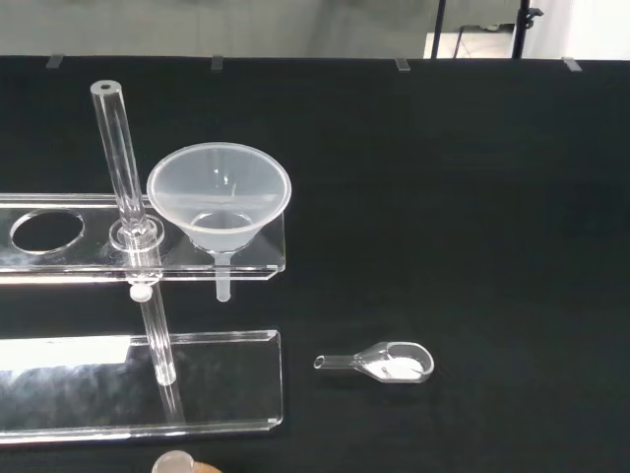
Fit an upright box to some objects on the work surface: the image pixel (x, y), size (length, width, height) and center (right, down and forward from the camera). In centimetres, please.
- clear glass scoop: [383, 362]; [10.2, 3.1, 2.2]; [5.3, 11.4, 53.2] cm

